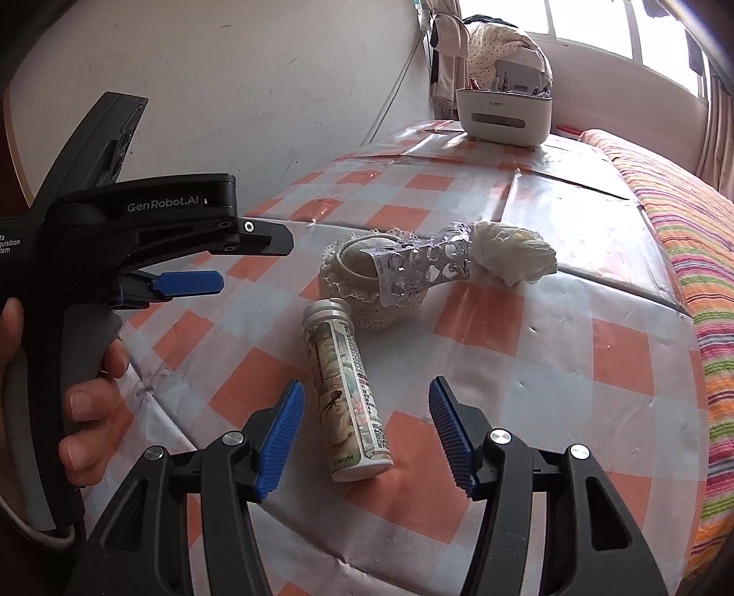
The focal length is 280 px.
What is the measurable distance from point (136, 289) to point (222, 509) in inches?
6.62

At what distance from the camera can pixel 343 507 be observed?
109mm

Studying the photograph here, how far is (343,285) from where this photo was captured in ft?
0.59

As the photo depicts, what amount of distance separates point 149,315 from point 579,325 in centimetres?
40.8

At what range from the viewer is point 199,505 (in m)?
0.11

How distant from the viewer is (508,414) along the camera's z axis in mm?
129

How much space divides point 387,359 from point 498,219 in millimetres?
200

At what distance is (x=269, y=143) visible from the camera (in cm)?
57.3

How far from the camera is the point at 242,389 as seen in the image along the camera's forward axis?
0.554 ft

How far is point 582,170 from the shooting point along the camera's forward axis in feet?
1.19

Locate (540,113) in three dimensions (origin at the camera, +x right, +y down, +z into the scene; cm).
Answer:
(33.1, -36.1, 38.4)

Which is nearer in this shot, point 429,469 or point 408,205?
point 429,469

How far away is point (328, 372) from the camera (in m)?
0.14

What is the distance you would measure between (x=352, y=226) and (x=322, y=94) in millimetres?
616

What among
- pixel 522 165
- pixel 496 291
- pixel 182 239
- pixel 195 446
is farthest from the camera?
pixel 522 165

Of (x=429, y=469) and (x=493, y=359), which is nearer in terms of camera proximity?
(x=429, y=469)

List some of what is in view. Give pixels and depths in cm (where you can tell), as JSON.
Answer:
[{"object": "counter", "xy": [551, 347], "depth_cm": 15.1}, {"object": "foil pill sheet", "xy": [422, 268], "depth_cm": 17.7}, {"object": "lace cup", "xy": [366, 293]}, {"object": "crumpled tissue", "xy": [513, 255], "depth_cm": 17.6}, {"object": "bed", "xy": [689, 255]}, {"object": "printed tube", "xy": [346, 390], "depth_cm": 12.7}]

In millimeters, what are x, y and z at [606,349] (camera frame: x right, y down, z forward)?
(163, 32, 139)
